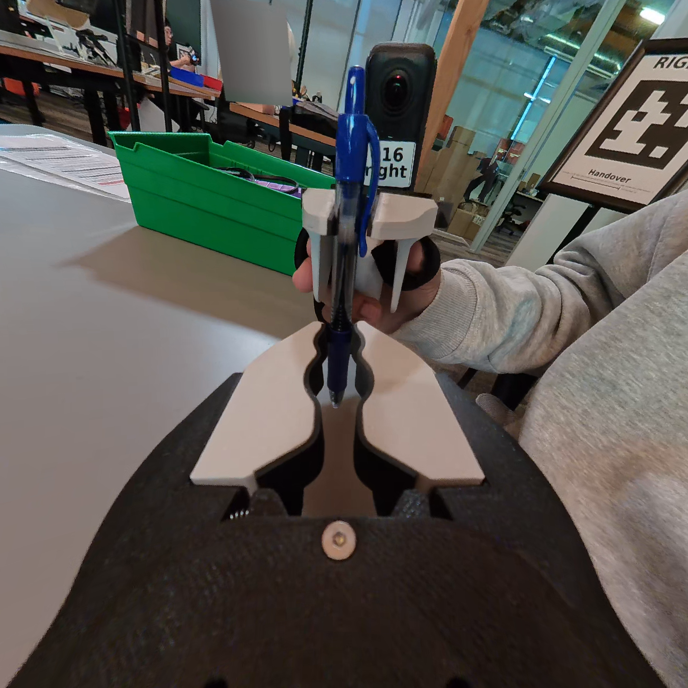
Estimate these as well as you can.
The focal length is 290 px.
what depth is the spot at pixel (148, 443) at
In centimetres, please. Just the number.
17.8

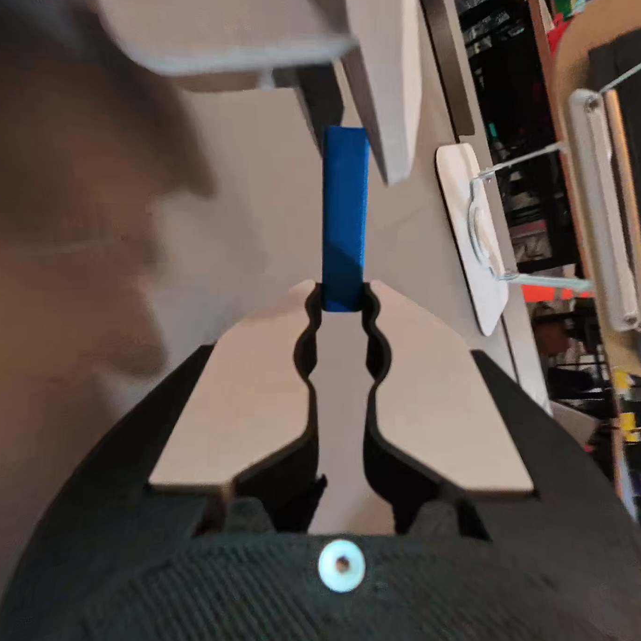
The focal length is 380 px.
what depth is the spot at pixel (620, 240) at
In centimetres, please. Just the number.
30.2

